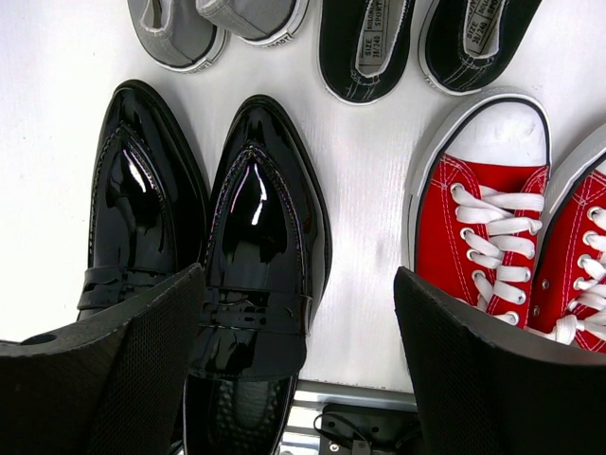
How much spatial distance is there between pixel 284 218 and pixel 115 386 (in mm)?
188

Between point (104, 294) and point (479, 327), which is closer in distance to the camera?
point (479, 327)

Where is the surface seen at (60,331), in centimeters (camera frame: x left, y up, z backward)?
(5.5, -2.3, -8.3)

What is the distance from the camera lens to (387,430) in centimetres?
34.1

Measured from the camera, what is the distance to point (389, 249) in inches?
12.09

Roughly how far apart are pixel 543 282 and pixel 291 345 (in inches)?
7.28

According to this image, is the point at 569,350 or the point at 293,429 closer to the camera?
the point at 569,350

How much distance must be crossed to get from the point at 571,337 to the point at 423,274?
0.10 meters

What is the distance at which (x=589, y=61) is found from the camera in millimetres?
261

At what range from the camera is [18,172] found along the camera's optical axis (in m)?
0.33

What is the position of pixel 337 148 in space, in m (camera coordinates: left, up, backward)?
(-0.026, 0.062, -0.293)

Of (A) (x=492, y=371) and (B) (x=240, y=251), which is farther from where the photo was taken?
(B) (x=240, y=251)

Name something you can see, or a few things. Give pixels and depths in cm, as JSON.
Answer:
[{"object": "red sneakers", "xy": [483, 227], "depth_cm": 25.2}, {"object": "black loafers", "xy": [256, 218], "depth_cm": 25.8}]

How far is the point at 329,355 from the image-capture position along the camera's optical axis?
1.096 ft

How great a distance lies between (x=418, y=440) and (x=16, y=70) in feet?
1.52

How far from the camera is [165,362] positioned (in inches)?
4.20

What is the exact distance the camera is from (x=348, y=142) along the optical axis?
0.29 metres

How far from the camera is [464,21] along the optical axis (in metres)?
0.20
